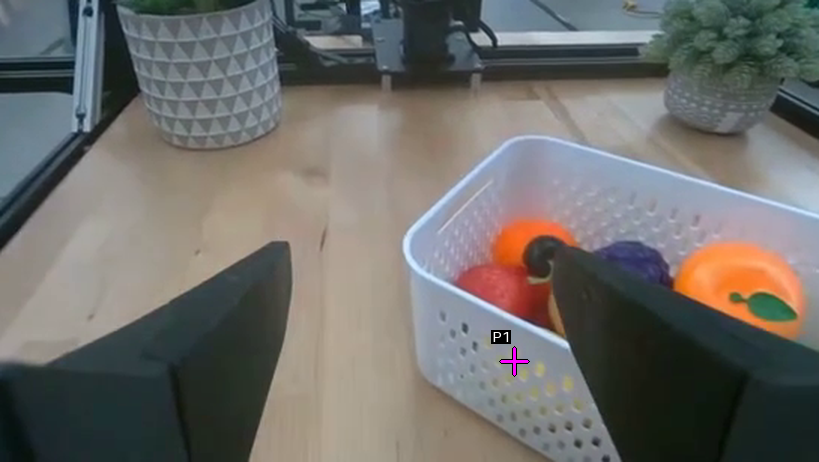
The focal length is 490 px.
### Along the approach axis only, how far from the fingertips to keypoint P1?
About 67 mm

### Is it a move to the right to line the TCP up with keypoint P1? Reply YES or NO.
YES

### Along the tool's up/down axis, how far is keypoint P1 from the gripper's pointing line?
Down 81 mm

